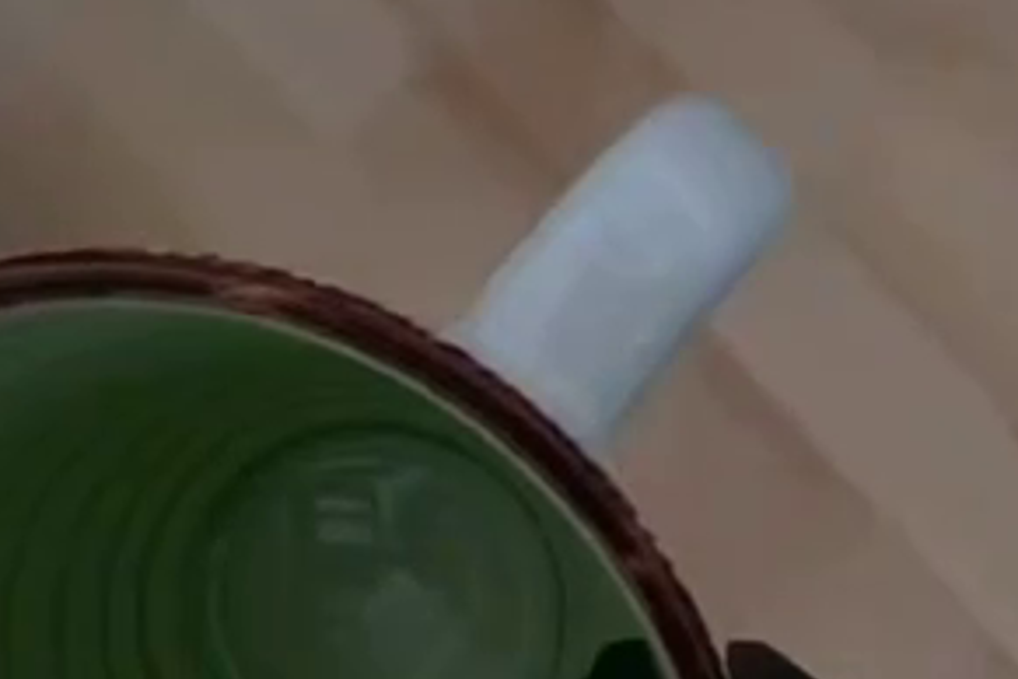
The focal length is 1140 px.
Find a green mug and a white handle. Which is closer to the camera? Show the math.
Green mug: pixel (92, 596), depth ≈ 13.2 cm
White handle: pixel (638, 253), depth ≈ 9.5 cm
Depths: 9.5 < 13.2
Closer to the camera: white handle
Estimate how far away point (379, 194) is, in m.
0.36
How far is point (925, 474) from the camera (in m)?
0.34
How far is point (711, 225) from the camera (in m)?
0.10
